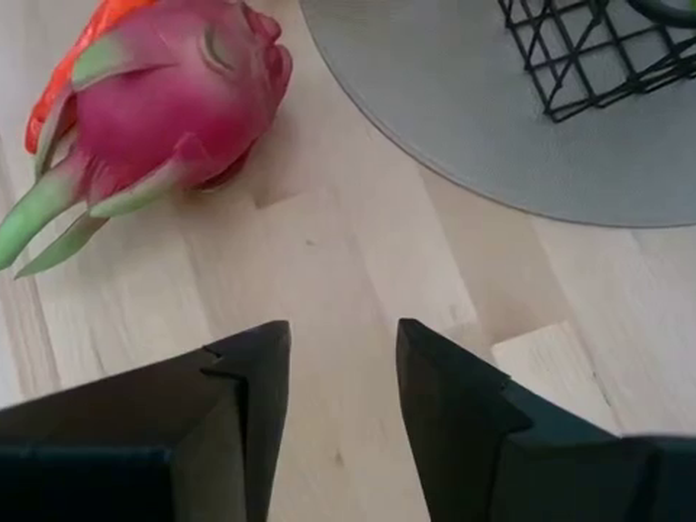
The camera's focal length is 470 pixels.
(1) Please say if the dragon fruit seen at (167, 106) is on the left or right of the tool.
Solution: left
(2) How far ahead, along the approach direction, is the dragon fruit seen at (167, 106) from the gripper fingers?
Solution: 111 mm
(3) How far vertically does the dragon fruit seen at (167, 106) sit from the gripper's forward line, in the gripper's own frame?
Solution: up 48 mm
